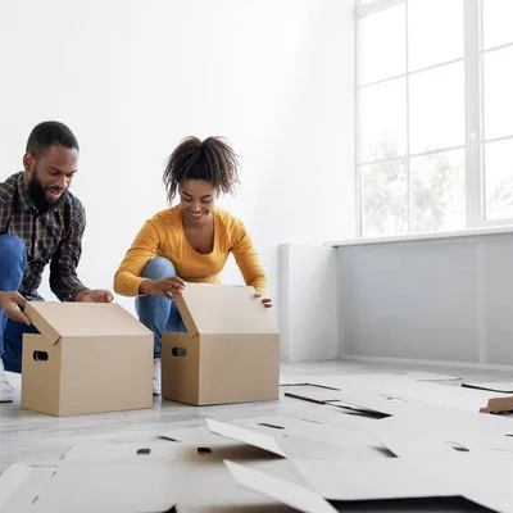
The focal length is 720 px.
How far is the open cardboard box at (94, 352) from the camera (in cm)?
164.7
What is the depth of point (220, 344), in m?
1.83
